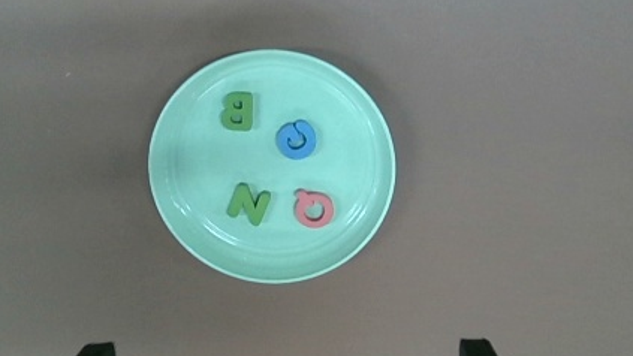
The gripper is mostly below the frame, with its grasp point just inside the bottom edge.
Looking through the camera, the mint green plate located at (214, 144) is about 48 cm away.
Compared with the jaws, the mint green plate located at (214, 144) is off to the left.
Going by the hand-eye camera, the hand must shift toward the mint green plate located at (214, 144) up.
